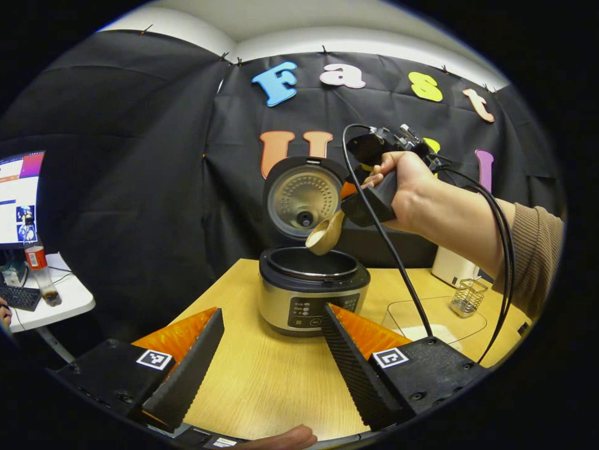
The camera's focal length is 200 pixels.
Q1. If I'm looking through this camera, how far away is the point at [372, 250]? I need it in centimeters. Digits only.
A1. 76.9

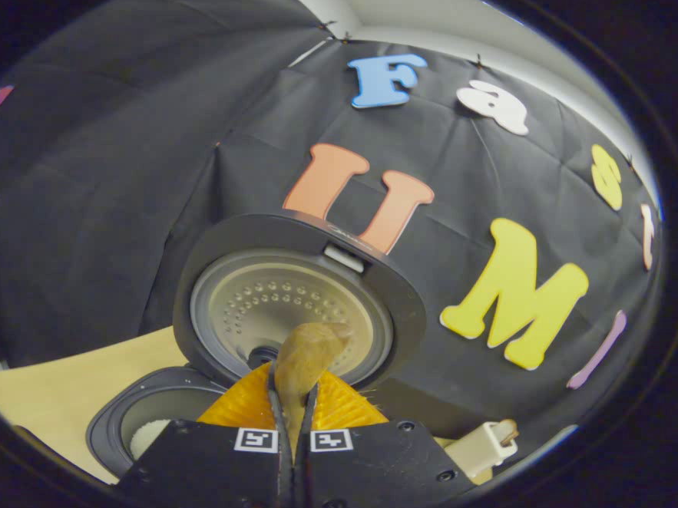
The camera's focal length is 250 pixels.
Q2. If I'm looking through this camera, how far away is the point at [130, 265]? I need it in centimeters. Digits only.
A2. 62.1

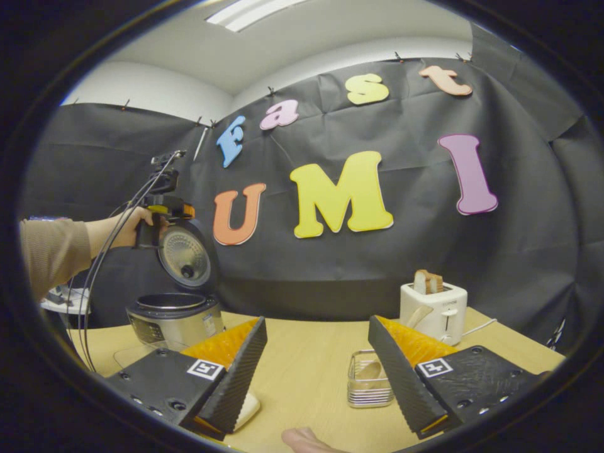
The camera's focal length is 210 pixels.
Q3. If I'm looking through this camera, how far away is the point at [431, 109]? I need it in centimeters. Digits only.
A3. 58.2

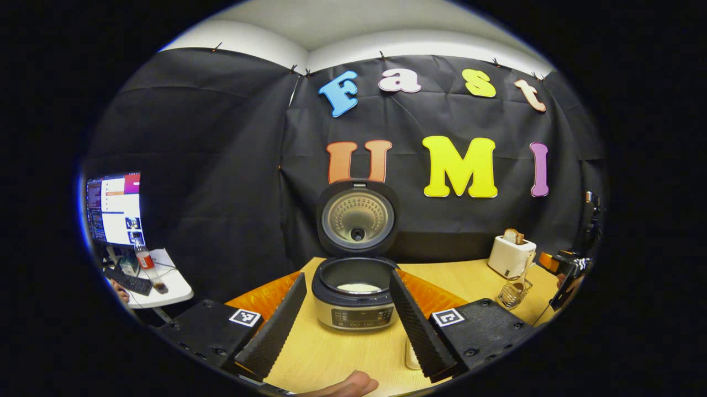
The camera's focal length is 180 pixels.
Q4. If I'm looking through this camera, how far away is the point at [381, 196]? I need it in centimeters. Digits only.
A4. 41.9

